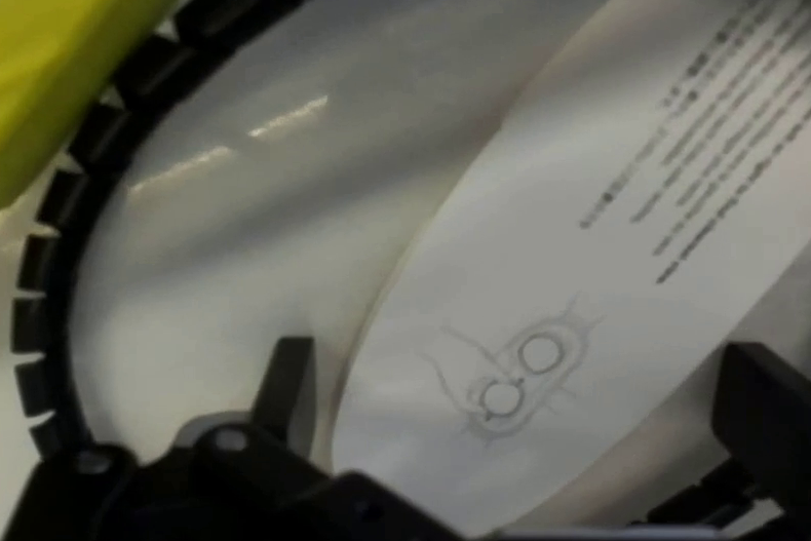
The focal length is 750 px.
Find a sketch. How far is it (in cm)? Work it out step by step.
Pixel: (512, 383)
Edge pixels: (446, 397), (597, 318)
Size in the image = sqrt((597 - 446)**2 + (397 - 318)**2) = 170 px
Real size ~ 3.4 cm
Distance from the camera = focal length * real size / size in the image = 750 * 3.4 / 170 = 15.0 cm
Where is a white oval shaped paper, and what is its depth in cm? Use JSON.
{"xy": [658, 180], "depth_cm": 13.6}
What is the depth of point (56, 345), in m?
0.146
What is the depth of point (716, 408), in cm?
16.2
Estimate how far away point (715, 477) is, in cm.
15.9
